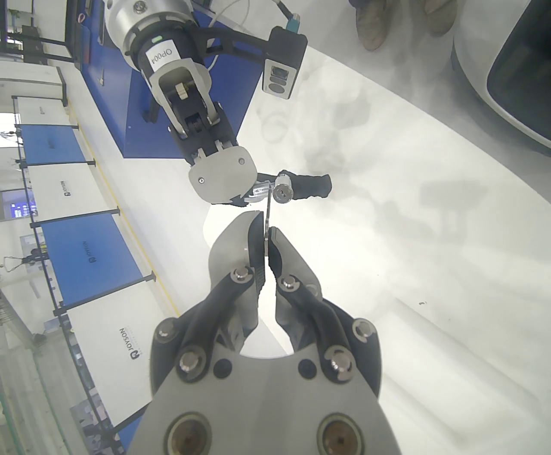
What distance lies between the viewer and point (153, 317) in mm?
2822

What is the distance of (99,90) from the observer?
2.251ft

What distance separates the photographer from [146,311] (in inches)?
111.10

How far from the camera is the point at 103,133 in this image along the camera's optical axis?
337.8 cm

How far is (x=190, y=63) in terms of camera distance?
0.510 feet

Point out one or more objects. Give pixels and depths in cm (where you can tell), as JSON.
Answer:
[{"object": "green light", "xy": [156, 38], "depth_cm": 15.9}, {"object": "key", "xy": [268, 211]}, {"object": "white label", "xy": [165, 54], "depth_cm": 16.0}]

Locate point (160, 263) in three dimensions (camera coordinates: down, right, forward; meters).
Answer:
(0.511, -1.523, 2.905)

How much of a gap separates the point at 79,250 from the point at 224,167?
3.873 metres

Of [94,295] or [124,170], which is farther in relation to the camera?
[124,170]

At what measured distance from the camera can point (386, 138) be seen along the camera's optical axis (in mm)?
314

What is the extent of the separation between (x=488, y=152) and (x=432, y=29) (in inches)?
18.61

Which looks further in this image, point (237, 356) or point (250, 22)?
point (250, 22)

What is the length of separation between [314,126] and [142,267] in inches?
141.74

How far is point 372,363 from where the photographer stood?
66 mm

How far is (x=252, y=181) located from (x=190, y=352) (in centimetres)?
15.6

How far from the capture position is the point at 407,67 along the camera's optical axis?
0.737m

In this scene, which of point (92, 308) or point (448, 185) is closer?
point (448, 185)

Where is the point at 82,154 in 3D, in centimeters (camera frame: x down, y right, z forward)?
(-150.1, -381.7, 401.4)
